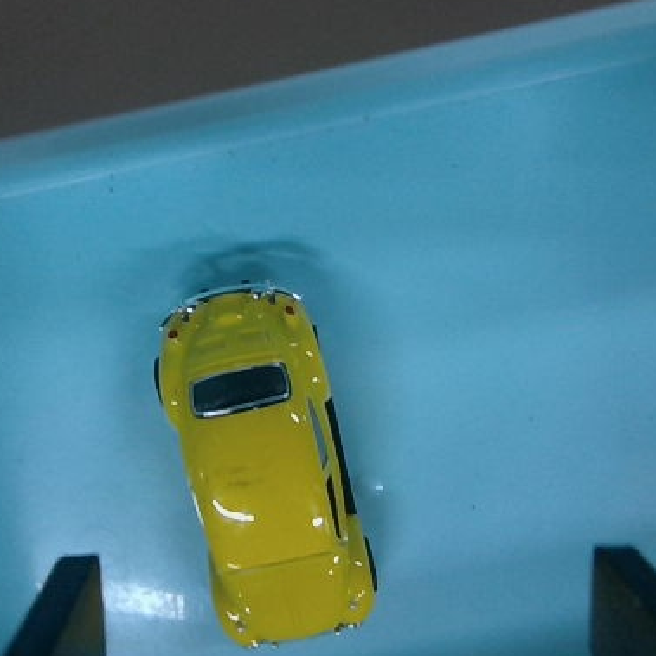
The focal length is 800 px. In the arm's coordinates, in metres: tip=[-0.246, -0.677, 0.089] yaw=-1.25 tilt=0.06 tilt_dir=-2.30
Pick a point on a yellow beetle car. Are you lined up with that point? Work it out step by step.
Yellow beetle car: pixel (241, 381)
Spot straight below the gripper: (327, 488)
Offset right in the image ≈ -0.020 m
Offset up in the image ≈ 0.028 m
Image right, in the arm's axes = (cos(yaw), sin(yaw)) = (cos(-1.25), sin(-1.25)) = (0.315, -0.949)
Image up, in the arm's axes = (-sin(yaw), cos(yaw)) = (0.949, 0.315)
Move = offset right · image right + offset up · image up = -0.020 · (0.315, -0.949) + 0.028 · (0.949, 0.315) = (0.020, 0.028) m
Target = tip + move = (-0.246, -0.677) + (0.020, 0.028) = (-0.226, -0.649) m
Distance to move = √(0.020² + 0.028²) = 0.034 m
Lined up (within 0.02 m)? 0.034 ≥ 0.02, so no
